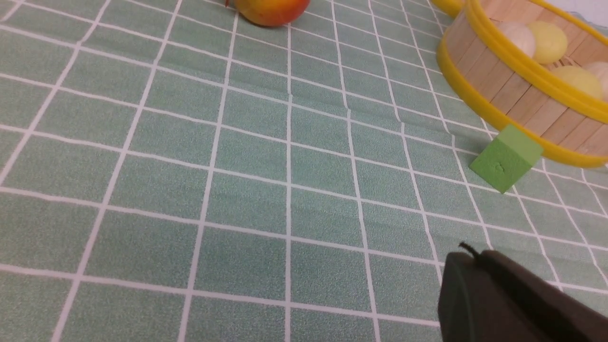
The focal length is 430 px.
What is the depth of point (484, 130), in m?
0.389
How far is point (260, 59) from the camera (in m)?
0.346
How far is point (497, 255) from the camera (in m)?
0.112
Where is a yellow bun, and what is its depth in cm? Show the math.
Location: (552, 39)
Opposite edges: (545, 21), (552, 63)
Apparent size = √((552 − 545)² + (63 − 21)²) = 43 px
Physical size ≈ 4.6 cm
Depth = focal length × physical size / apparent size = 430 × 4.6 / 43 = 46.0 cm
